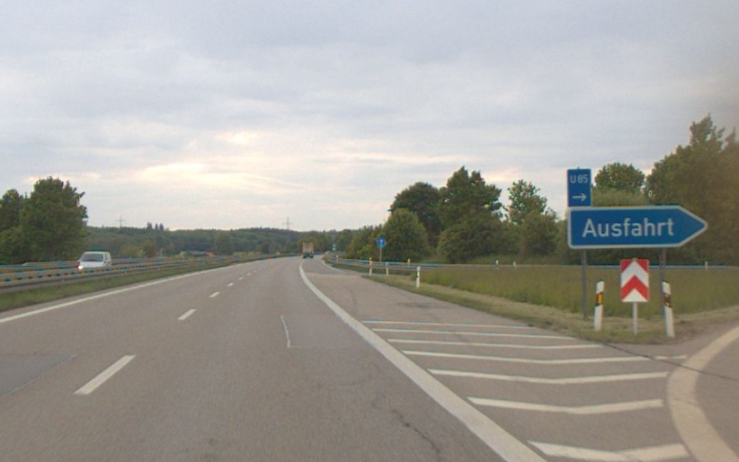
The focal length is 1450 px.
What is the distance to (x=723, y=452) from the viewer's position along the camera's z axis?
37.4ft

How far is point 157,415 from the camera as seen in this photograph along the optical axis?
44.4 feet

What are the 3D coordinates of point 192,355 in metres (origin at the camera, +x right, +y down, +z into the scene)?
(-2.61, 1.75, 21.34)

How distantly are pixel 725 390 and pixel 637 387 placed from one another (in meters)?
0.97

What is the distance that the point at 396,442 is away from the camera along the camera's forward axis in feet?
38.5

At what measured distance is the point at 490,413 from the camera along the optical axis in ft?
45.7

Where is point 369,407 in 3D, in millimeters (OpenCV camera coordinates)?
(-4, 1678, 14468)

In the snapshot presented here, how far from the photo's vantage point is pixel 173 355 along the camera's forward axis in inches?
840

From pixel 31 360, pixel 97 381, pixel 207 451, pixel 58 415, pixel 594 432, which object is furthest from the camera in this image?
pixel 31 360

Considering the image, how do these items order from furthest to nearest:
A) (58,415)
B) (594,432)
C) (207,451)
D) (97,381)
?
(97,381)
(58,415)
(594,432)
(207,451)

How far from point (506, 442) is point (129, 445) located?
303 centimetres

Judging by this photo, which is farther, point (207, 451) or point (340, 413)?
point (340, 413)

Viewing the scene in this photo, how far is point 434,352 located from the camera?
22.4 m

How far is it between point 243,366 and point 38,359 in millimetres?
3066

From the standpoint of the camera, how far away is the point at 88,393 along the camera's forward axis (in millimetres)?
15485

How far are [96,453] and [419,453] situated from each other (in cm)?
246

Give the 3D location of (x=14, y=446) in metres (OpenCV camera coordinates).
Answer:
(-2.76, 1.60, 11.16)

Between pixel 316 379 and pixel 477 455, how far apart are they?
6.44m

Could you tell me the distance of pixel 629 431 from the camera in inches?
498

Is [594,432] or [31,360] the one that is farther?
[31,360]

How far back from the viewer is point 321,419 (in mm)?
13321

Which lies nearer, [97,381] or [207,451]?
[207,451]

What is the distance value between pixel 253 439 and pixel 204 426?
2.81ft
